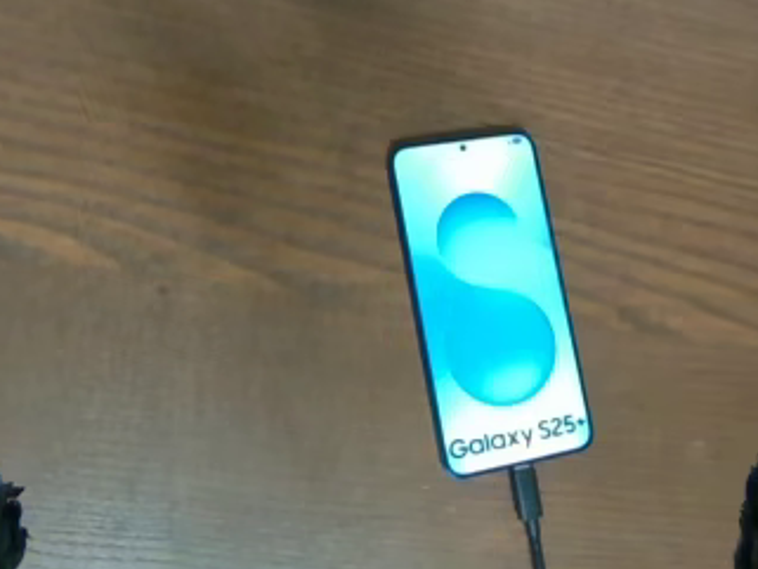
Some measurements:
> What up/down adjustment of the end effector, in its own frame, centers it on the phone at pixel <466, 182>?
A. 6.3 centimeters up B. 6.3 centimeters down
B
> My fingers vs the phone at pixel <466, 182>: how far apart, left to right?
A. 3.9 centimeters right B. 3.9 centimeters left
A
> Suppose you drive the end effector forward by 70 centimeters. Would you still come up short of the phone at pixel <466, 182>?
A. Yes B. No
B
